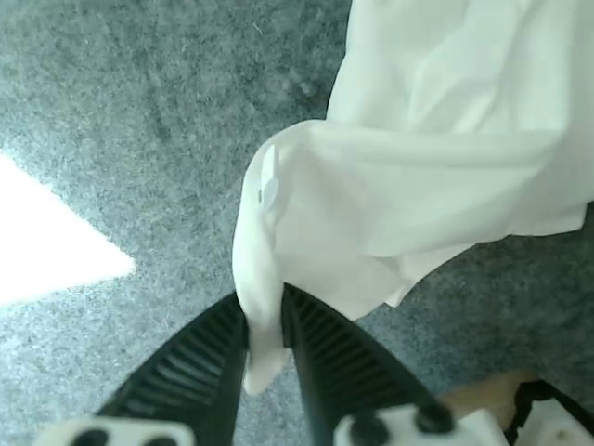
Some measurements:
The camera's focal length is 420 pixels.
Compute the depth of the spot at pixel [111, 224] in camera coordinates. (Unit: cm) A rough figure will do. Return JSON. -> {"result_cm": 19}
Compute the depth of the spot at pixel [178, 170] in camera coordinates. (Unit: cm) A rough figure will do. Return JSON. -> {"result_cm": 18}
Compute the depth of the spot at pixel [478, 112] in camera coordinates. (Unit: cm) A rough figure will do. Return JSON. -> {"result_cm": 14}
